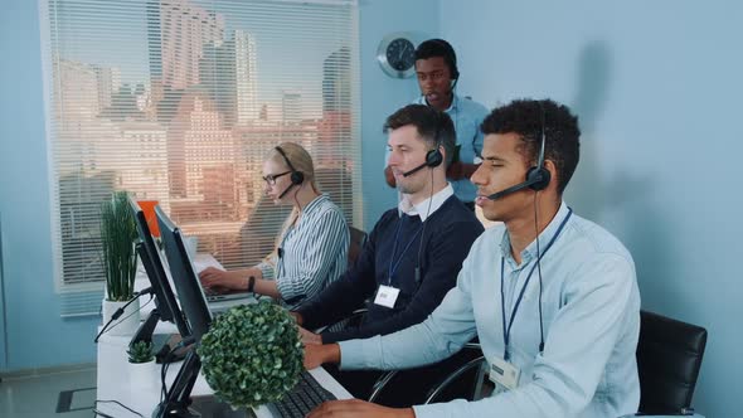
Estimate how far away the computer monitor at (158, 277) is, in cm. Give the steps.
Endpoints: (130, 195), (175, 346)
Physical size ≈ 39.7 cm
Size in pixels = √((175 - 130)² + (346 - 195)²) = 158 px
Focal length ≈ 640 px
Depth = focal length · physical size / size in pixels = 640 · 39.7 / 158 = 160.8 cm
